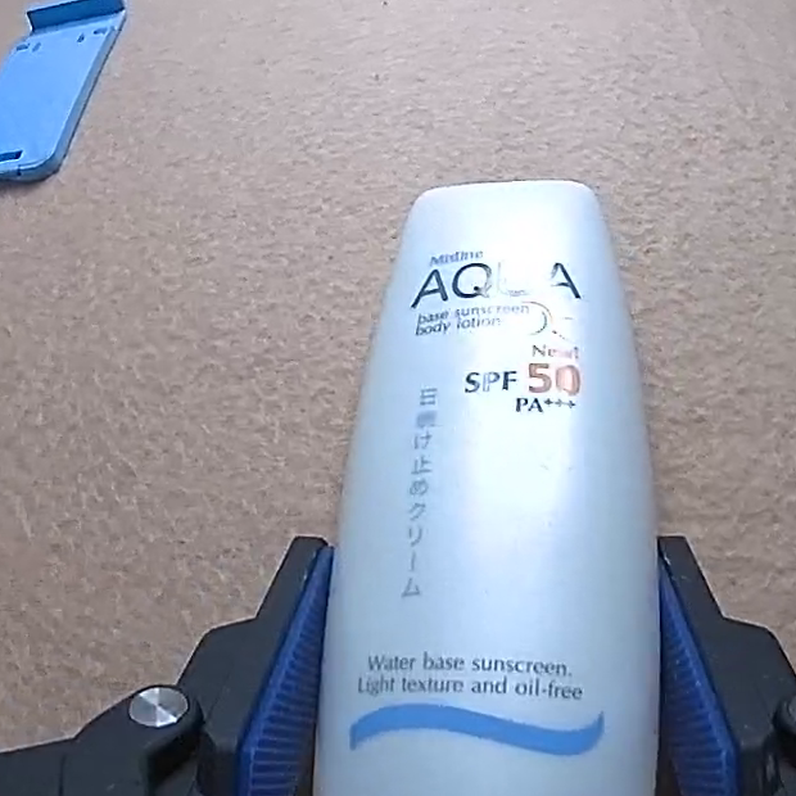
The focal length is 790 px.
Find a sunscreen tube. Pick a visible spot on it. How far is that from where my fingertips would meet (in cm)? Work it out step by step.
Where the fingertips would meet: at (493, 568), depth ≈ 12.9 cm
Sunscreen tube: at (500, 489), depth ≈ 10.1 cm
Forward = object depth - fingertip depth = 10.1 - 12.9 = -2.8 cm
Right of the fingertips ≈ 0.1 cm
Down from the fingertips ≈ -1.9 cm
Distance = √(forward² + right² + down²) = √((-2.8)² + 0.1² + (-1.9)²) = 3.4 cm
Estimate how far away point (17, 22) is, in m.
0.222
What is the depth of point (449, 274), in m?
0.123
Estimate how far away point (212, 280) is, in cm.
15.9
